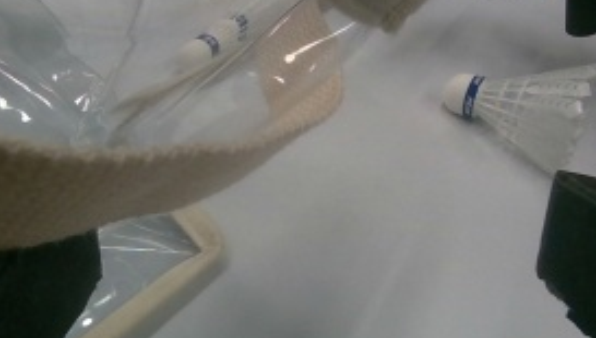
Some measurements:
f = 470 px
In camera coordinates, the shuttlecock at (522, 103) has a depth of 0.269 m.
In camera coordinates, the surface at (313, 273) has a depth of 0.190 m.
Checking the surface at (559, 110) against the surface at (594, 121), the one with less depth is the surface at (559, 110).
Of the two, the surface at (470, 155) and the surface at (46, 127), the farther is the surface at (470, 155).
Of the surface at (477, 234) and the surface at (433, 142), the one farther from the camera is the surface at (433, 142).
Straight-line distance, the shuttlecock at (522, 103) to the surface at (313, 273): 0.162 m.
